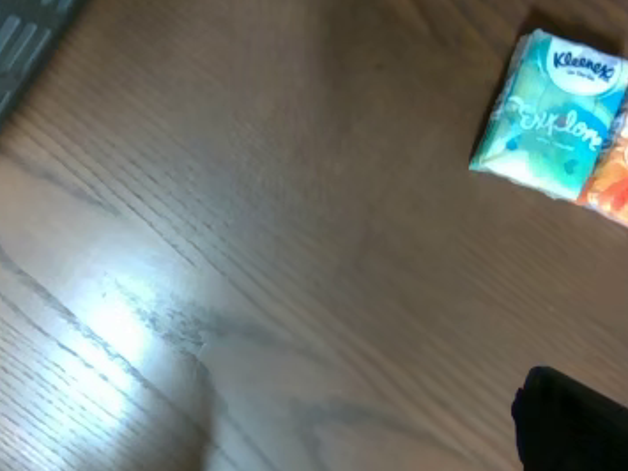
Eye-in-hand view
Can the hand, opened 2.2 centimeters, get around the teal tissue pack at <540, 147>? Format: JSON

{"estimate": false}

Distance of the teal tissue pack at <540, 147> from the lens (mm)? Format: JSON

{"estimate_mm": 284}

